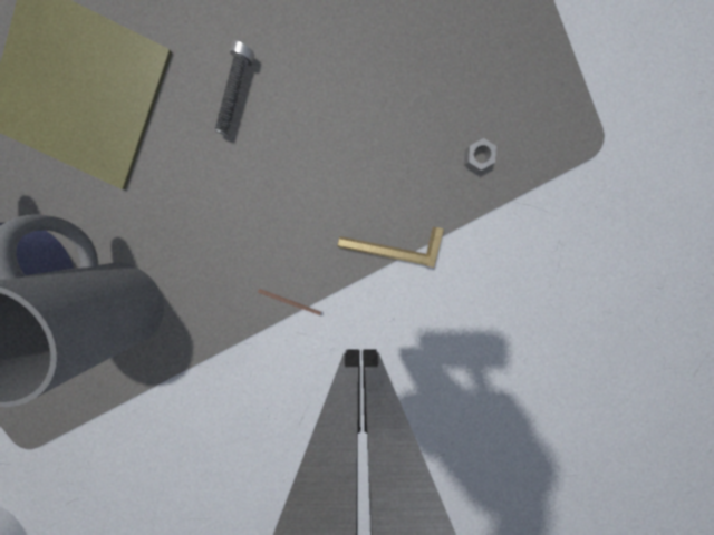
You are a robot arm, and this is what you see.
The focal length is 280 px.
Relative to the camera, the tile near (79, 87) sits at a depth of 20 centimetres.
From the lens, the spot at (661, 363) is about 24 centimetres away.
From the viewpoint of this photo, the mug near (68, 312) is 16 centimetres away.
